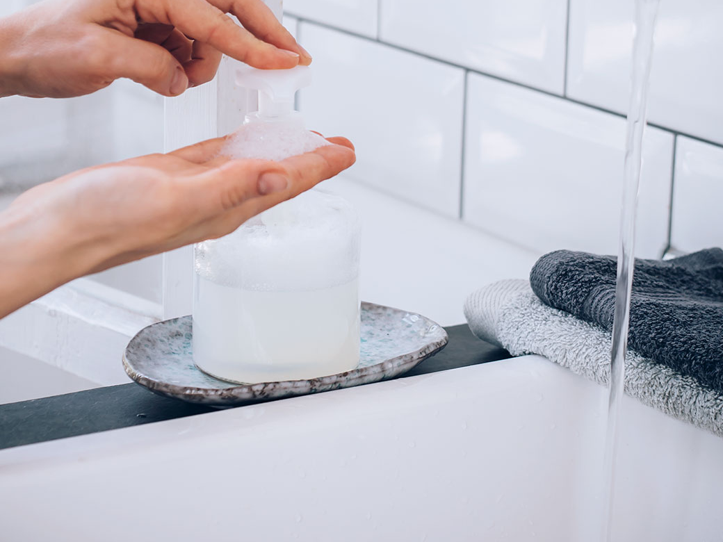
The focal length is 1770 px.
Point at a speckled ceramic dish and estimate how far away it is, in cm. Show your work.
Pixel: (189, 383)
Endpoints: (126, 371), (447, 341)
Span in pixels = √((447 - 126)² + (371 - 341)²) = 322 px
Physical span ≈ 14.9 cm
Distance from the camera = focal length × physical span / span in pixels = 1770 × 14.9 / 322 = 81.9 cm
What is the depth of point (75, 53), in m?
0.813
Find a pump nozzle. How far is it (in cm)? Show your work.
Pixel: (274, 87)
Endpoints: (237, 83), (309, 83)
Span in pixels = 309 - 237 = 72 px
Physical span ≈ 3.2 cm
Distance from the camera = focal length × physical span / span in pixels = 1770 × 3.2 / 72 = 78.7 cm
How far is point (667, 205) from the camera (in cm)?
97.9
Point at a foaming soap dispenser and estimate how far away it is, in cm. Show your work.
Pixel: (278, 263)
Endpoints: (275, 381), (286, 71)
Span in pixels = √((286 - 275)² + (381 - 71)²) = 310 px
Physical span ≈ 13.8 cm
Distance from the camera = focal length × physical span / span in pixels = 1770 × 13.8 / 310 = 78.8 cm
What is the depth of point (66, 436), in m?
0.762
